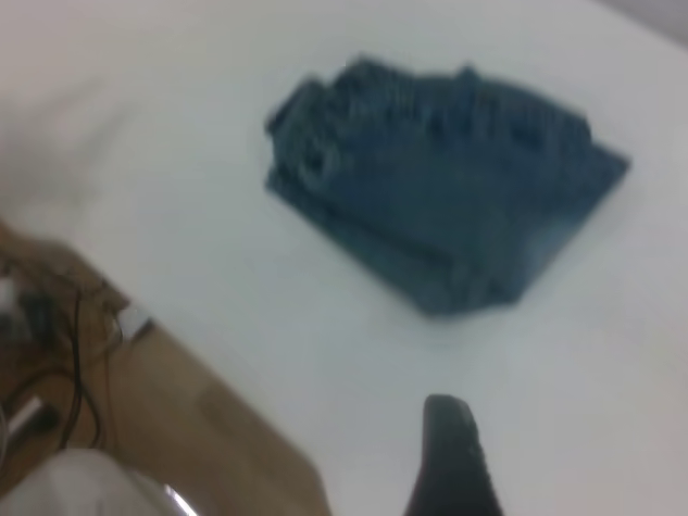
Query: From this vantage point, how far off is the wooden floor at pixel <214, 420>?
Result: The wooden floor at pixel <214, 420> sits about 51.7 cm away.
Query: From this vantage point, how far off is the pants at pixel <443, 191>?
Result: The pants at pixel <443, 191> sits about 58.7 cm away.
Query: From this vantage point, how far off is the surface at <379, 437>?
Result: The surface at <379, 437> sits about 51.5 cm away.
Query: From this vantage point, how far off is the surface at <601, 71>?
Result: The surface at <601, 71> sits about 64.7 cm away.
Query: From this vantage point, how far off is the surface at <329, 311>?
Result: The surface at <329, 311> sits about 56.0 cm away.
Query: From this vantage point, how far off is the surface at <183, 133>?
Result: The surface at <183, 133> sits about 64.1 cm away.
Query: For the surface at <662, 348> and the surface at <182, 77>, whose distance to the camera is larger?
Result: Farther: the surface at <182, 77>
